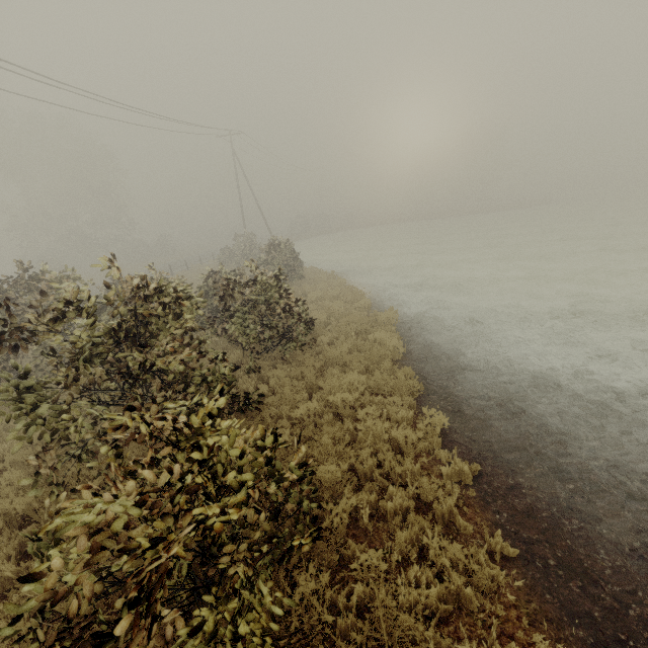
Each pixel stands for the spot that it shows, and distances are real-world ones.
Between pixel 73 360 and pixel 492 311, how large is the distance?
1241cm

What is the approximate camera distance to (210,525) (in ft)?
8.09

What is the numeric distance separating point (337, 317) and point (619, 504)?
9075 millimetres

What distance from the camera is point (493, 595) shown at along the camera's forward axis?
11.9ft

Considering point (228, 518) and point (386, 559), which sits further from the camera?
point (386, 559)

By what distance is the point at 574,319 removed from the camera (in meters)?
10.6

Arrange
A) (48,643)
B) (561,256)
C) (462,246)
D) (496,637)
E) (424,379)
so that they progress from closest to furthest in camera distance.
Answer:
(48,643), (496,637), (424,379), (561,256), (462,246)

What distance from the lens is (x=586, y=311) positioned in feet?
36.4

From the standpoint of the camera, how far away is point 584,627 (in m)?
3.28

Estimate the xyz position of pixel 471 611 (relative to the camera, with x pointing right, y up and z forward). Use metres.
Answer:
(1.60, -3.12, 3.52)

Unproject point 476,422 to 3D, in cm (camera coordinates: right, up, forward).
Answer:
(299, -194, 635)

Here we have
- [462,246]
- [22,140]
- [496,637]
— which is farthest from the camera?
[22,140]

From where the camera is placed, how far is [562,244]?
23.6 m

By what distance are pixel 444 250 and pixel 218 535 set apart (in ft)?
90.9

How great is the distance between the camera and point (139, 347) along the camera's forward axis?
4.52 m

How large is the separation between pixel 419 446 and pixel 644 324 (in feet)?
29.9

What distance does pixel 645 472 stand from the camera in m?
4.89

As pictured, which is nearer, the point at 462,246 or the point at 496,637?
the point at 496,637

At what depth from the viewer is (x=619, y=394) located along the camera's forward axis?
22.0 ft

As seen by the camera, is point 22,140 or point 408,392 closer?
point 408,392
